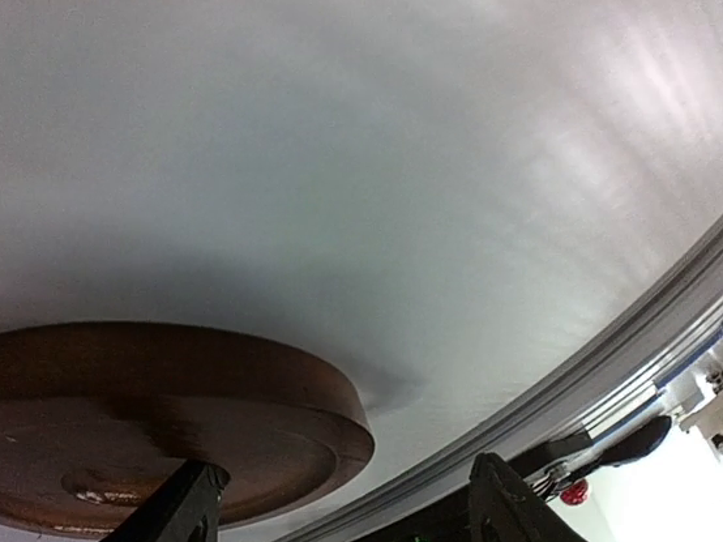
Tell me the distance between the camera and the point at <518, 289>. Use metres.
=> 0.08 meters
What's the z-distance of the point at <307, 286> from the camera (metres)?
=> 0.06 meters
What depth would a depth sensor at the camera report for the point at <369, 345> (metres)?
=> 0.08 meters
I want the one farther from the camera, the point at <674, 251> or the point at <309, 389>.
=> The point at <674, 251>
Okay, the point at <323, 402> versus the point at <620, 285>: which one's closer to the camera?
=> The point at <323, 402>
